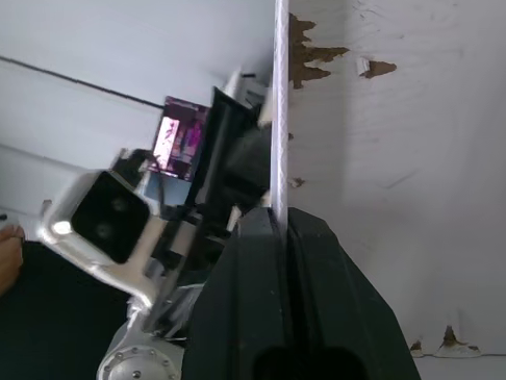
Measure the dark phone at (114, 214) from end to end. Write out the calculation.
Actual span ≈ 3.4 cm
Endpoints: (92, 244), (132, 191)
Apparent span = sqrt((132 - 92)^2 + (244 - 191)^2) = 66 px
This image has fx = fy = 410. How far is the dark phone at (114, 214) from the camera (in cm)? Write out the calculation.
Distance from the camera = focal length * actual span / apparent span = 410 * 3.4 / 66 = 21.1 cm
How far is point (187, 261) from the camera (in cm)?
21.5
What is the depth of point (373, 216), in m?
0.113
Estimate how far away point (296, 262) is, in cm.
7.3
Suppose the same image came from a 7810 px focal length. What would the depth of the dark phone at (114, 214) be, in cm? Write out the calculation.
Distance from the camera = focal length * actual span / apparent span = 7810 * 3.4 / 66 = 402.3 cm
